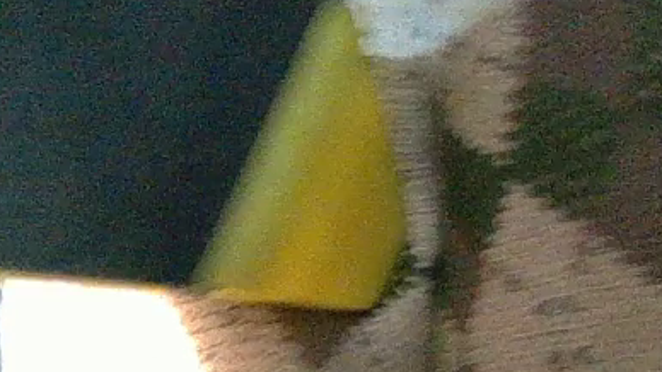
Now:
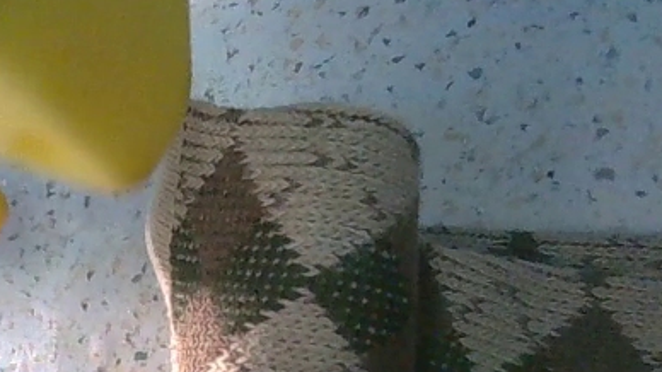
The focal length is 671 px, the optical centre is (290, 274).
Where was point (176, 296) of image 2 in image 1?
moved
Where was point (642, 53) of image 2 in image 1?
out of view
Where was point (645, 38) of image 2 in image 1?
out of view
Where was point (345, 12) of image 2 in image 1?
out of view
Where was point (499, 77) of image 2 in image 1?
out of view
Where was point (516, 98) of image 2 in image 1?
out of view
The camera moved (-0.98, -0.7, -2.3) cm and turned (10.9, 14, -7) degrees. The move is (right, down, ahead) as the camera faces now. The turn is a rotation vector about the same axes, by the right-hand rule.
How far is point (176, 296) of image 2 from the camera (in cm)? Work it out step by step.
In image 1: it moved, so can't triangulate
Depth by eye ≈ 9.6 cm
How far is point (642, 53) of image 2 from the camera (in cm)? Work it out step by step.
In image 1: out of view, so can't triangulate
Depth by eye ≈ 11.9 cm
